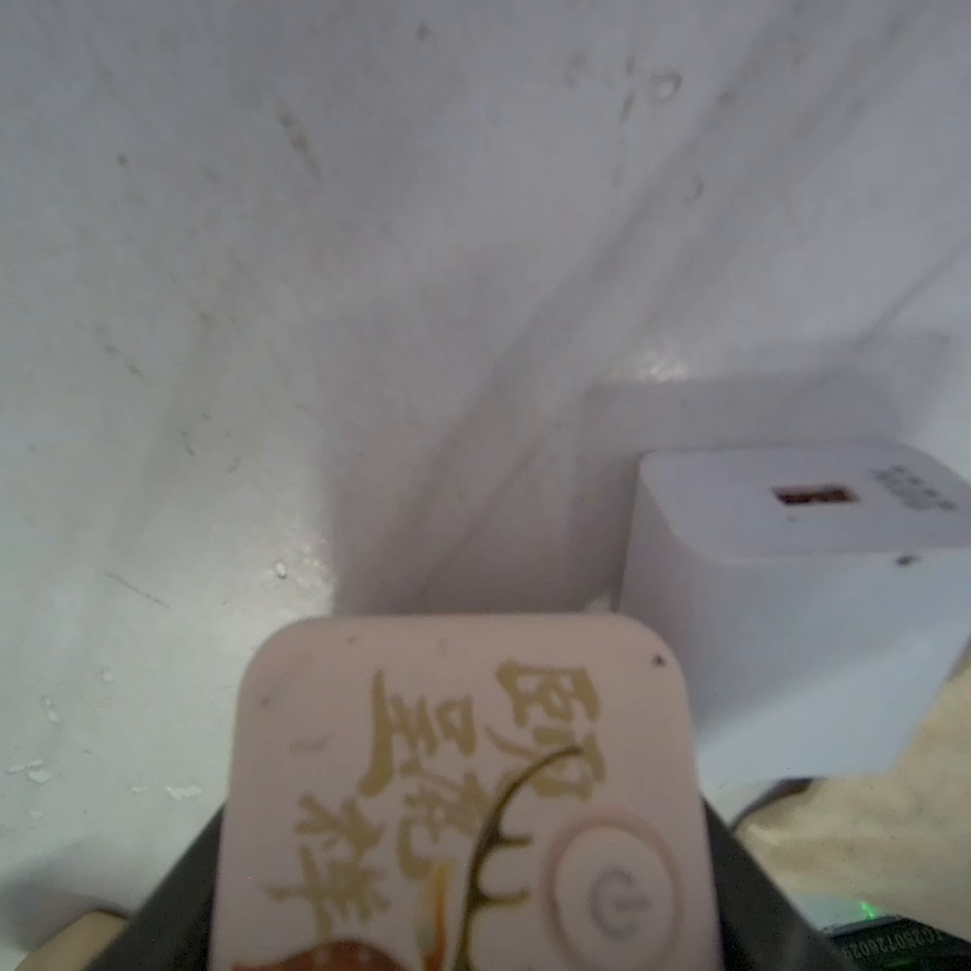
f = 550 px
Robot, how far up or down in your own frame do you need to shift to line up with the white charger @ (802,606) (millimeters)?
=> 38 mm up
Should the end effector go left or right so it's aligned with the white charger @ (802,606)?
=> right
How far would my fingertips travel in a straight line to get to the pale pink cube plug @ (464,798) (millimeters)?
=> ~41 mm
